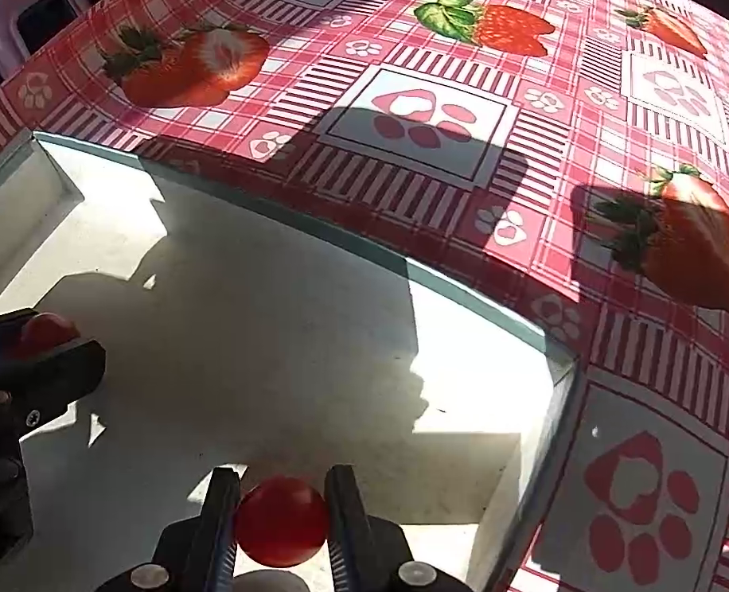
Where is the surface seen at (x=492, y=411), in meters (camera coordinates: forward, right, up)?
(0.133, 0.037, -0.032)

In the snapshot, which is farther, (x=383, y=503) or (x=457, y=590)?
(x=383, y=503)

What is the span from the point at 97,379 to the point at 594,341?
15.9 cm

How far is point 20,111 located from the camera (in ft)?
0.555

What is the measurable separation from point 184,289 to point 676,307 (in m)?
0.176

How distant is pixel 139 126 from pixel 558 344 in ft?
0.658

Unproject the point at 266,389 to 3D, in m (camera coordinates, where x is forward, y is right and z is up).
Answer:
(0.136, -0.028, -0.027)

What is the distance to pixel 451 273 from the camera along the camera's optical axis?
162 millimetres

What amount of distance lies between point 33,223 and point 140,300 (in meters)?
0.073

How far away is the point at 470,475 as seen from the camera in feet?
0.410

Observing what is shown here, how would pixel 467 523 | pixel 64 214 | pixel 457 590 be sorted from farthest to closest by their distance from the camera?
pixel 64 214 → pixel 467 523 → pixel 457 590

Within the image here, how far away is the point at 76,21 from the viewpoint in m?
0.175

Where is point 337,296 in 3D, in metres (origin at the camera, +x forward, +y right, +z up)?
(0.142, -0.008, 0.000)

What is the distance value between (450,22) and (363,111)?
0.113 meters

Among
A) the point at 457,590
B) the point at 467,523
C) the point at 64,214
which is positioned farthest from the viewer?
the point at 64,214

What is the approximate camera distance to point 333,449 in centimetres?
12.8

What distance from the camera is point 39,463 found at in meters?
0.120

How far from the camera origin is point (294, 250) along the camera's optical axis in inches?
5.41

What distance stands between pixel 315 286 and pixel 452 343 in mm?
43

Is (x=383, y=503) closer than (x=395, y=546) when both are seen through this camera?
No

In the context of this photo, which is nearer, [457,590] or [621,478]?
[457,590]

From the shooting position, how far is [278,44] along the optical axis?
245 mm

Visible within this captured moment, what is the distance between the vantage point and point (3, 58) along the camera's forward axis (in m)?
0.847
